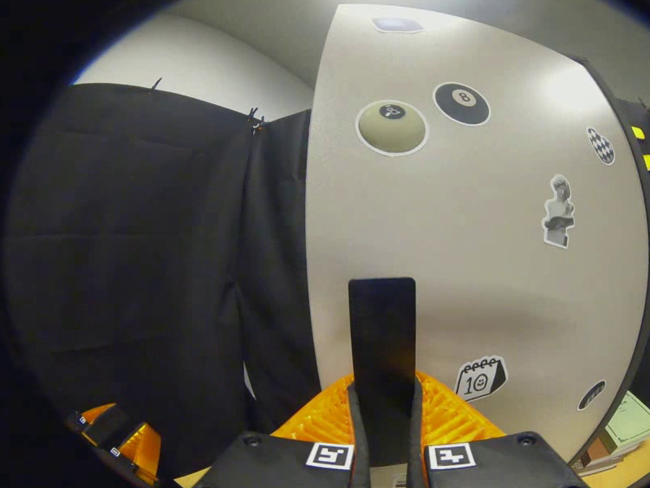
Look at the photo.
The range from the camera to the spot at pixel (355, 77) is 18.0 centimetres.
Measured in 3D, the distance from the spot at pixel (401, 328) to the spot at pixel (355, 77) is 22.1 centimetres.
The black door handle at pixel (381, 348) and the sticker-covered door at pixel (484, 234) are 10.8 centimetres apart.
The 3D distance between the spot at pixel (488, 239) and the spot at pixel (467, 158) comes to 6.8 centimetres.
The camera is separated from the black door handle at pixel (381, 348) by 11.7 centimetres.
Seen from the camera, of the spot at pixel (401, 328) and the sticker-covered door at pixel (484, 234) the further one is the sticker-covered door at pixel (484, 234).
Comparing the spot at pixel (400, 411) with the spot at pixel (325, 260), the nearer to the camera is the spot at pixel (400, 411).
